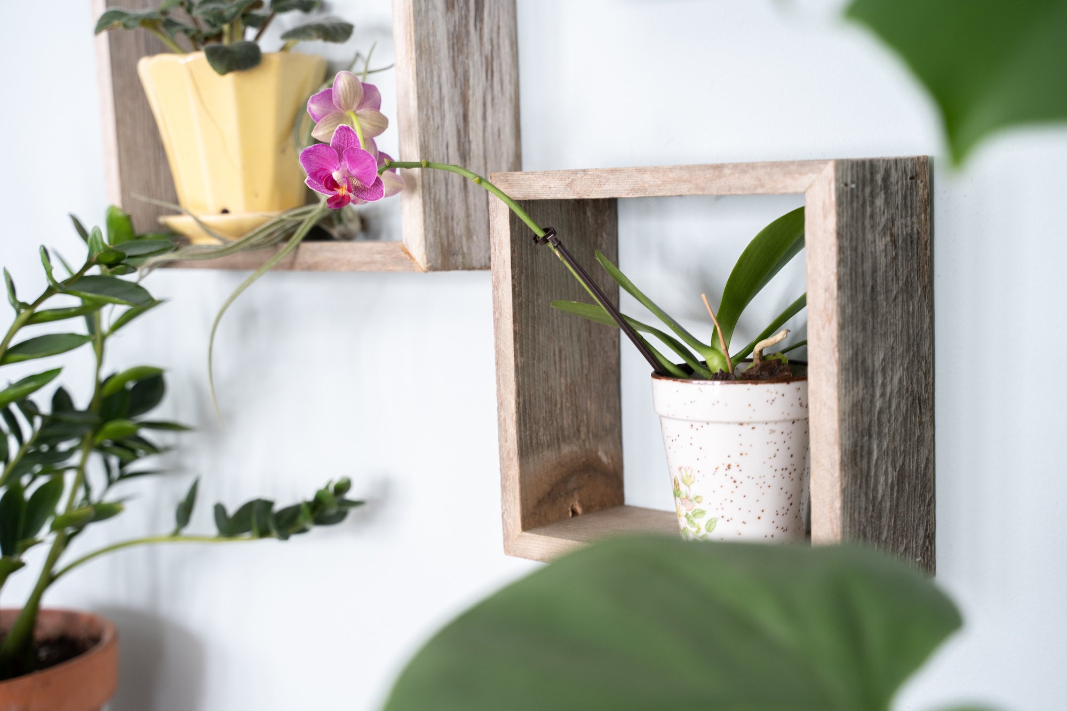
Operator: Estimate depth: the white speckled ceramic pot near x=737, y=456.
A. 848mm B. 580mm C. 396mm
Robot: A
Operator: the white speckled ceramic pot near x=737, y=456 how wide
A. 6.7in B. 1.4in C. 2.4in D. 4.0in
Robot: D
